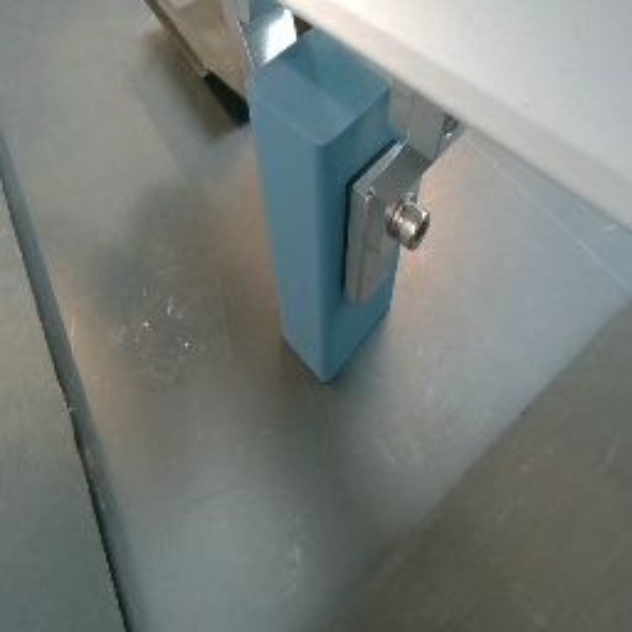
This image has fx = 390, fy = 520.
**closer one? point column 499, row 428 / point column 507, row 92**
Point column 507, row 92, I think.

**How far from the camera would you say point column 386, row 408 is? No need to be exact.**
17cm, roughly.

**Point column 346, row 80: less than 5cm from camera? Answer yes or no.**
no

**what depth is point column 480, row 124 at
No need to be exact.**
7cm from the camera.

